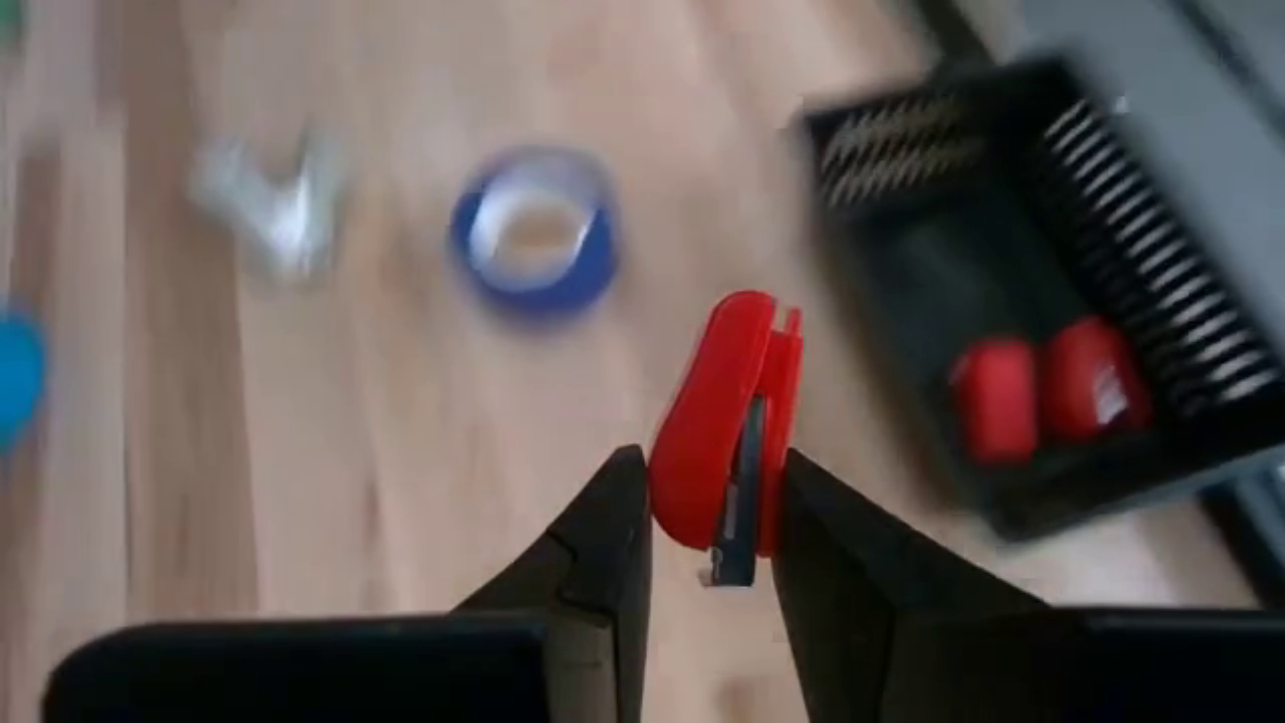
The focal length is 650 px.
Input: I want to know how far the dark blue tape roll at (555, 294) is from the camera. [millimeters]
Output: 235
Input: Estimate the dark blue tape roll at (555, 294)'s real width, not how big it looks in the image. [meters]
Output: 0.062
